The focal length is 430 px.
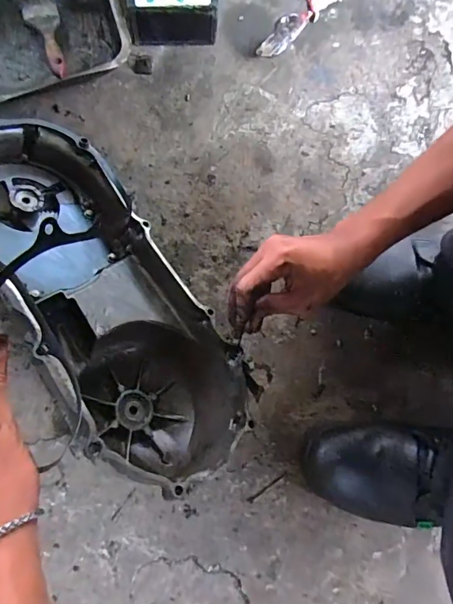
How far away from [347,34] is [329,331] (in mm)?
393

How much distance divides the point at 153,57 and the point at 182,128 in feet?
0.35

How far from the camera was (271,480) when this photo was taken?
498mm

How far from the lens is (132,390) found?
18.57 inches

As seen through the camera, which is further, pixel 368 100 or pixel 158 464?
pixel 368 100

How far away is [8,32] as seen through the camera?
20.45 inches

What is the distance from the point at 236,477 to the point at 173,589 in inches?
5.15

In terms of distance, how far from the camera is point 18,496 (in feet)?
0.74

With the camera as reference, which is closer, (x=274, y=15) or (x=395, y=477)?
(x=395, y=477)

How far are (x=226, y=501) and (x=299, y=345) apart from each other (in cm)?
19.2

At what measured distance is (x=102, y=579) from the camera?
0.47 meters

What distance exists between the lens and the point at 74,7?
528 mm

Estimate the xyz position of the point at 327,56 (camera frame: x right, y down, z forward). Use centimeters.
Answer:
(13.2, -32.8, 55.6)

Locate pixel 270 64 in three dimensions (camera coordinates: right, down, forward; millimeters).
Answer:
(56, -314, 546)

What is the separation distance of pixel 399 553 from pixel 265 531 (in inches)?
5.66

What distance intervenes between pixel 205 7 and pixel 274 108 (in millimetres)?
145

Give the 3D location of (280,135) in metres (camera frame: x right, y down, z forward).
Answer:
(0.068, -0.216, 0.540)

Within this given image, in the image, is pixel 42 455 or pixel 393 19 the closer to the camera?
pixel 42 455

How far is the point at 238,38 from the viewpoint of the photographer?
54.7cm

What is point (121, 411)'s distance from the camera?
1.499ft

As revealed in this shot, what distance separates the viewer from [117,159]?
52.2cm
